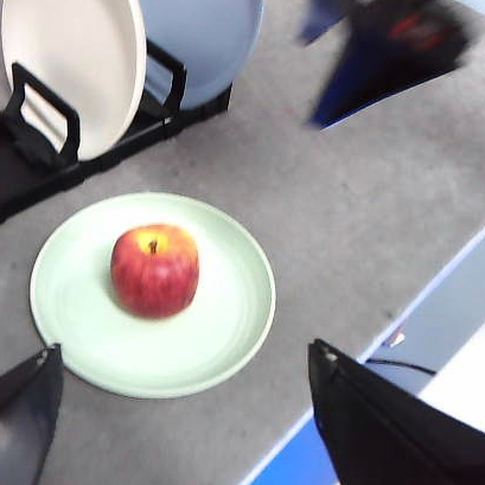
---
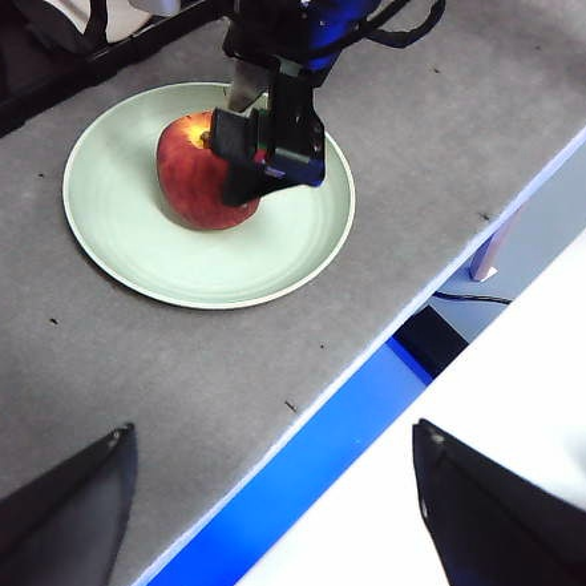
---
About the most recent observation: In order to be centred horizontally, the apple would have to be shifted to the right.
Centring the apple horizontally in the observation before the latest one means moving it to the right.
